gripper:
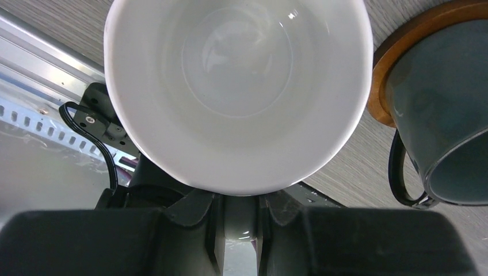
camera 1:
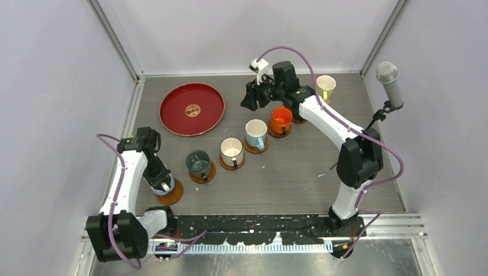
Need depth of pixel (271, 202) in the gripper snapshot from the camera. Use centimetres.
8.7 cm, roughly.

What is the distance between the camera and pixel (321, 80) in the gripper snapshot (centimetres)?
Maybe 9.8 cm.

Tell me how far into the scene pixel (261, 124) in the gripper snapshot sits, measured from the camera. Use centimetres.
Its depth is about 11.6 cm.

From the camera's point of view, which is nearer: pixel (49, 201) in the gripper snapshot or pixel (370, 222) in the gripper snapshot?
It's pixel (370, 222) in the gripper snapshot.

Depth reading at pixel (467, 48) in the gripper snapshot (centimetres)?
Roughly 14.1 cm.

